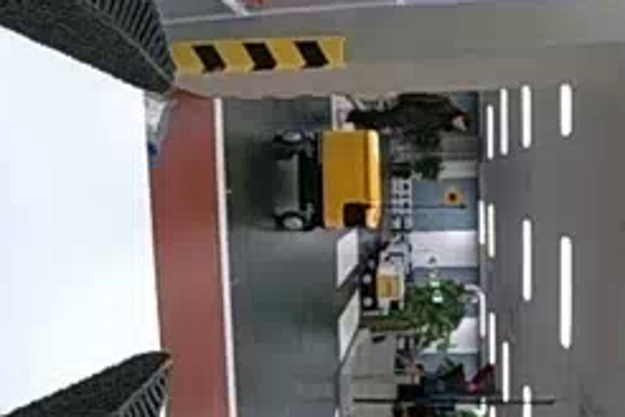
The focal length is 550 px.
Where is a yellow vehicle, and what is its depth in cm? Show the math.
Position in the image: (331, 161)
Edges: (329, 130), (329, 227)
Size in the image = 227 - 130 = 97 px
True size ≈ 71.0 cm
Depth = focal length * true size / size in the image = 550 * 71.0 / 97 = 402.6 cm
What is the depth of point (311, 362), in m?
5.245
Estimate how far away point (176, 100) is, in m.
2.451
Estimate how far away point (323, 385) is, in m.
5.774
